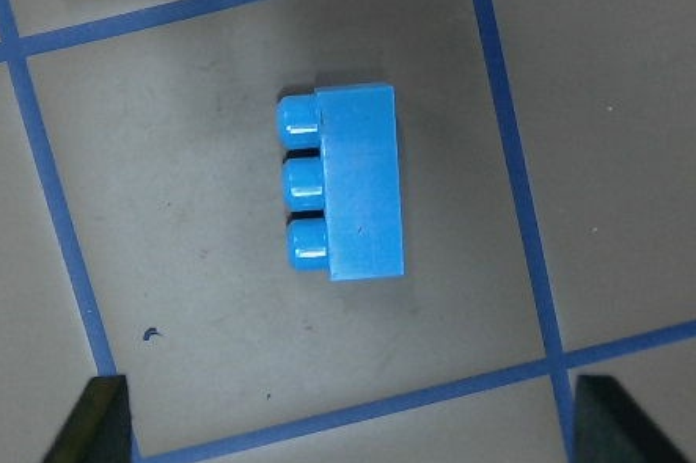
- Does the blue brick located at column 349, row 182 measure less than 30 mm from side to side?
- No.
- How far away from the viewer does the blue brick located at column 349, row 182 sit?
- 356 mm.
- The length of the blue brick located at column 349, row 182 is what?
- 95 mm.
